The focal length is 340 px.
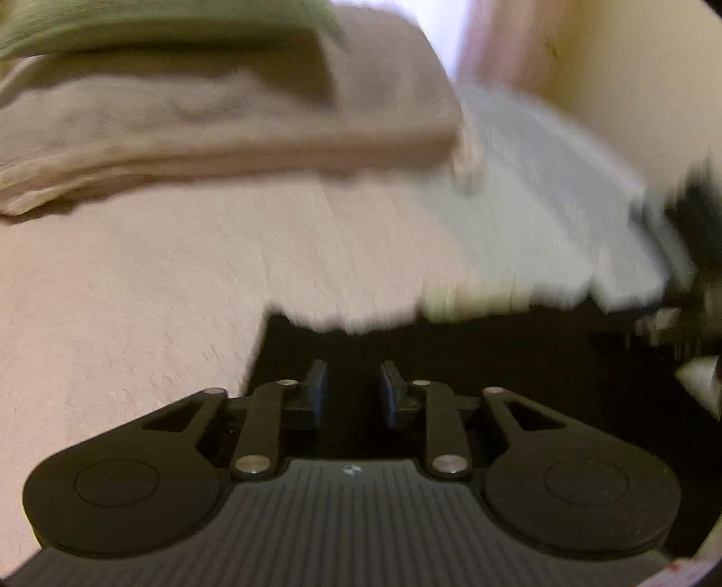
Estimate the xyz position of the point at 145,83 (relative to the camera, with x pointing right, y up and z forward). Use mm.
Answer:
(-204, 212, 222)

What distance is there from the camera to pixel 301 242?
0.278m

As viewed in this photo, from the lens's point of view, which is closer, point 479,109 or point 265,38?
point 265,38

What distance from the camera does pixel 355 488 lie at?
0.057 m

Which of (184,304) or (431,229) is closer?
(184,304)

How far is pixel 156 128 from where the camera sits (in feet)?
0.786

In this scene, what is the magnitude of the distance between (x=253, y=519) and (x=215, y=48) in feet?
1.173

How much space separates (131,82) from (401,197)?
31.0 centimetres

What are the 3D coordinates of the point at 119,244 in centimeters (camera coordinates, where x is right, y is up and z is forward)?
(-21.4, 5.3, 24.4)

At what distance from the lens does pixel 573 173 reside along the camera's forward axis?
527 millimetres

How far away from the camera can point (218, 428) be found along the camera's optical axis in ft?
0.263

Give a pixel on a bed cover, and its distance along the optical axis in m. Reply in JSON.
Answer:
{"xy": [136, 280], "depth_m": 0.226}

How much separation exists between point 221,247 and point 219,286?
1.68 inches

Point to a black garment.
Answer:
[519,361]

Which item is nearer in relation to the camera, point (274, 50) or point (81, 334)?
point (81, 334)

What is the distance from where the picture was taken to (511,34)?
3.717 ft

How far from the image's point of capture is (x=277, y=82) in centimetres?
26.8

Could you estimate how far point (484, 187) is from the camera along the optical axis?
1.294 feet

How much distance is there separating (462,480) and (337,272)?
0.708ft
